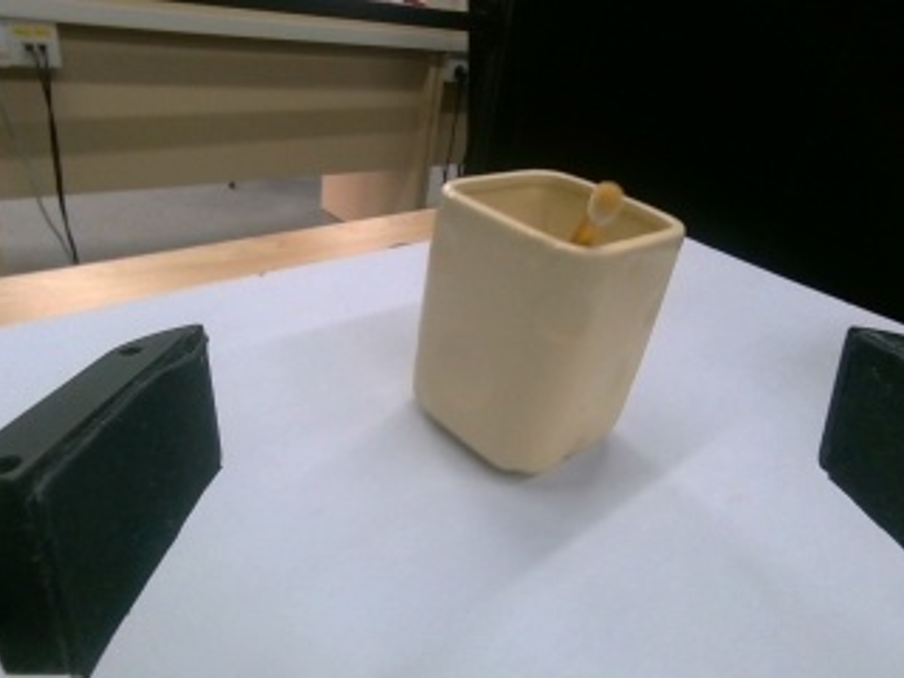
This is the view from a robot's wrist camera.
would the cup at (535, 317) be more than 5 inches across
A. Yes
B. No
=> B. No
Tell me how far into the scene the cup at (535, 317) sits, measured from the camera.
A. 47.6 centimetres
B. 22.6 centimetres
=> B. 22.6 centimetres
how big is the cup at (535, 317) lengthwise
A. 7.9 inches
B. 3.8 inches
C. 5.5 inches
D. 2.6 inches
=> C. 5.5 inches
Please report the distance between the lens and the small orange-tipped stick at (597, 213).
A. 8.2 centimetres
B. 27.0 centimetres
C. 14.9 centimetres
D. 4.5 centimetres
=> B. 27.0 centimetres
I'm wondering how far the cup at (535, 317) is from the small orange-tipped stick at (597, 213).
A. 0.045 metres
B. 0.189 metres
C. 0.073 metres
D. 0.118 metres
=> C. 0.073 metres
